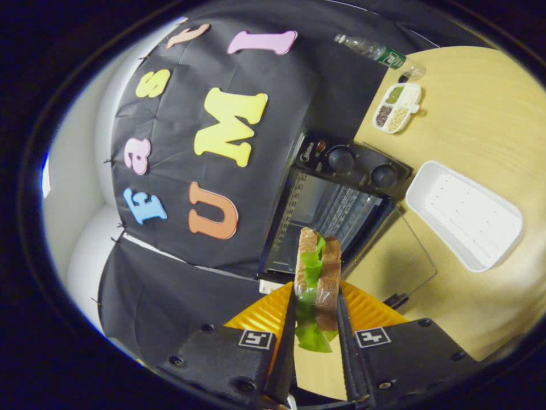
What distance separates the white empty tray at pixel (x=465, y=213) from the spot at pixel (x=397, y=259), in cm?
Approx. 14.0 centimetres
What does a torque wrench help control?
How tightly a fastener is turned
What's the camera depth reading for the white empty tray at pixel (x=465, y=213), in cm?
Approx. 11.7 centimetres
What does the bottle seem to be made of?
It seems to be made of clear plastic.
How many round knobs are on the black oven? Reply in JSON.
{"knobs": 2}
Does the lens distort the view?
Yes, it is a fisheye-like view with curved edges and dark corners.
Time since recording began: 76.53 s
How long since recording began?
It has been 76.53 s since recording began.
